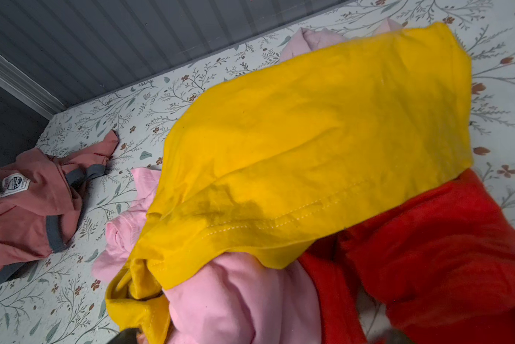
Is the bright pink garment @ column 123, row 228 neither right of the centre nor in the exact middle of the photo?
=> yes
Gust hitting the cloth @ column 440, row 259 on its centre-facing side: would it move right or left in the photo?
=> right
Is there more horizontal room between the cloth @ column 440, row 259 and the left edge of the photo than between it and the right edge?
=> yes
